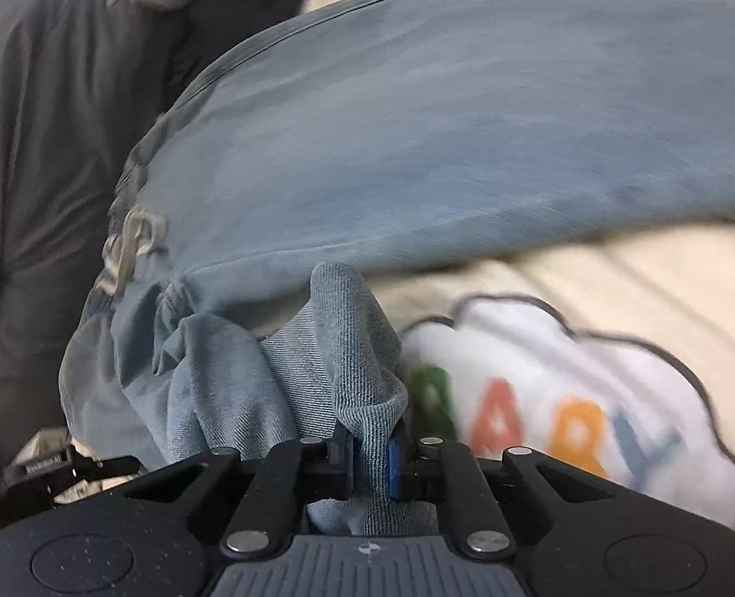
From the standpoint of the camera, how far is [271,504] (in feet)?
0.212

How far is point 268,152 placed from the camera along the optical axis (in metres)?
0.304

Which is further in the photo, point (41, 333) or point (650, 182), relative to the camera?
point (41, 333)

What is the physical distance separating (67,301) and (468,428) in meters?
0.588

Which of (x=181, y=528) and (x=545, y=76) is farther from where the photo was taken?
(x=545, y=76)

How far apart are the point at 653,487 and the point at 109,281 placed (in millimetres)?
560

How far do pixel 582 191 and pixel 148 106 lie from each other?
535 millimetres

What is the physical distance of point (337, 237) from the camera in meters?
0.238

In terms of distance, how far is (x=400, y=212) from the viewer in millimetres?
216

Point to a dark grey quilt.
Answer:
[19,174]

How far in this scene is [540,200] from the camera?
0.170 metres

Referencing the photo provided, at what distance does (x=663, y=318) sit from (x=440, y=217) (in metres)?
0.115

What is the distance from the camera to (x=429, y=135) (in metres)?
0.222

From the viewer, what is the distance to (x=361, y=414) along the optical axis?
0.369 ft

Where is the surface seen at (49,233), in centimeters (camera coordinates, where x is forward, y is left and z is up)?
(45.0, 45.2, 10.3)

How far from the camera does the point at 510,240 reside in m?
0.178

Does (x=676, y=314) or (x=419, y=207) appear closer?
(x=676, y=314)

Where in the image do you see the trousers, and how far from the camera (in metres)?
[486, 146], 0.197 metres

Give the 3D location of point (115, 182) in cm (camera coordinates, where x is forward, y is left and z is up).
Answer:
(48.6, 35.6, 17.1)
